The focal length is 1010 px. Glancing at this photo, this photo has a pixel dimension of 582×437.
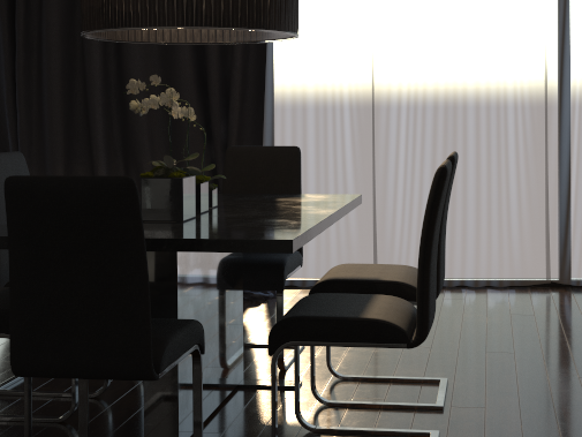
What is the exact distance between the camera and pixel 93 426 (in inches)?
150

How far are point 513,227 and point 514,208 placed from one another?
0.13m

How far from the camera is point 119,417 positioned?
12.8ft

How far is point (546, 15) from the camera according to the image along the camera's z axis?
6235 millimetres

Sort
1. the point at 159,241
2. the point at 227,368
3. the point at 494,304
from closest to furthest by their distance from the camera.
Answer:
1. the point at 159,241
2. the point at 227,368
3. the point at 494,304

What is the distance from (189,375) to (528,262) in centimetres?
338

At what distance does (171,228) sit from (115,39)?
107 centimetres

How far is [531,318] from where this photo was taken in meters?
5.51

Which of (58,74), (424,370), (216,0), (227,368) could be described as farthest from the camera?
(58,74)

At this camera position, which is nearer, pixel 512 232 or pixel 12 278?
pixel 12 278

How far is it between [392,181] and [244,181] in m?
1.74

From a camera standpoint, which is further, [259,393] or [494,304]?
[494,304]

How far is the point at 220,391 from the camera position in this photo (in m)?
3.99

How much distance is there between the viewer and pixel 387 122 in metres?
6.44

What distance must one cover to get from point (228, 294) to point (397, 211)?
2546 mm

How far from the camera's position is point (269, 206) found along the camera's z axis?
3983 millimetres

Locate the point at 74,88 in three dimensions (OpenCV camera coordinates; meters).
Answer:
(-1.36, -0.82, 6.41)

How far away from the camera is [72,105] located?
6399 mm

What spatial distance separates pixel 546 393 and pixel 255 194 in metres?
1.52

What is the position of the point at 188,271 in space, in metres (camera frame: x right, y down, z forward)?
(-0.35, 0.18, 3.54)

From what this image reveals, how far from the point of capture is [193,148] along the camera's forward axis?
6378 millimetres

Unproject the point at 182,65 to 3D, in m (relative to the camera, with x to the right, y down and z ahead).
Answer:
(-0.67, -0.95, 6.29)

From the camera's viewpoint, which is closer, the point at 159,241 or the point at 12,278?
the point at 12,278
